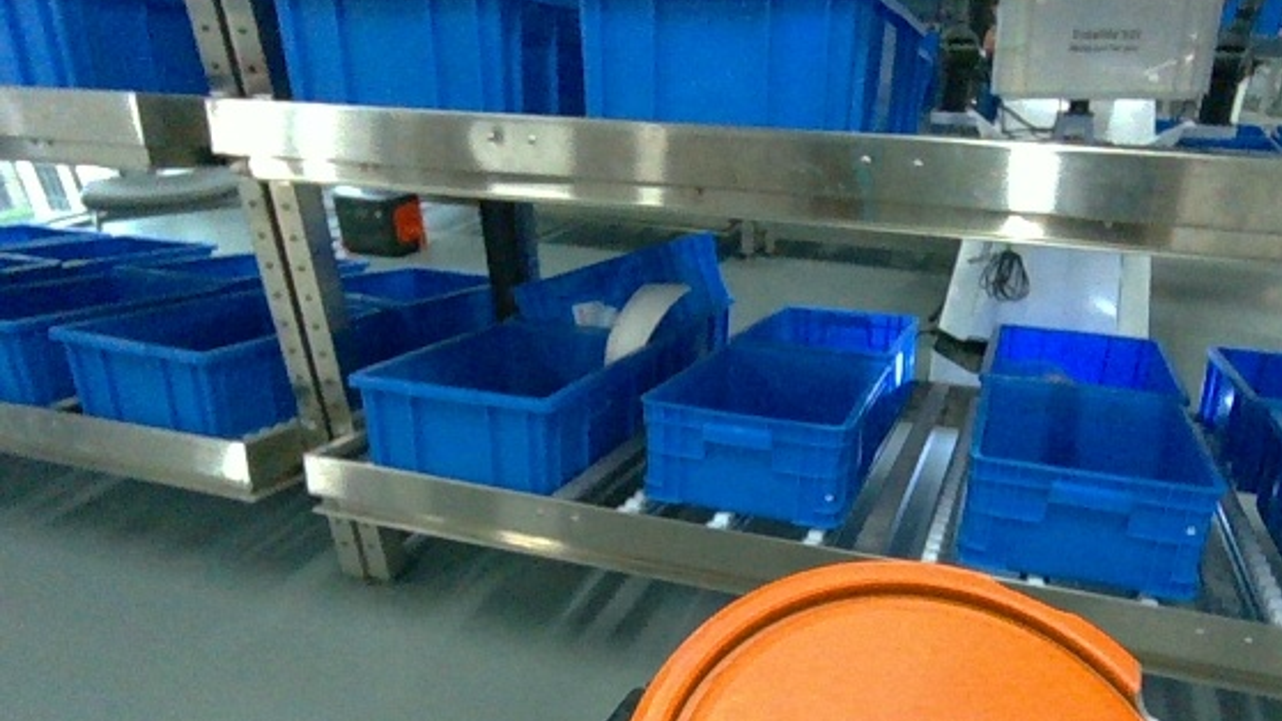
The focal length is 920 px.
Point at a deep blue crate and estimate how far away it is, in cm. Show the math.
Pixel: (1094, 481)
Endpoints: (971, 465), (1216, 506)
Apparent size = √((1216 - 971)² + (506 - 465)²) = 248 px
Physical size ≈ 31.9 cm
Depth = focal length × physical size / apparent size = 920 × 31.9 / 248 = 118.3 cm
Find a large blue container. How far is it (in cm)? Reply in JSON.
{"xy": [79, 33], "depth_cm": 133.7}
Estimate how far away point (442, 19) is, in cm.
114.7
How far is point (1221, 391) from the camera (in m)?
1.824
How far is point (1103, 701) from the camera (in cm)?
7.0
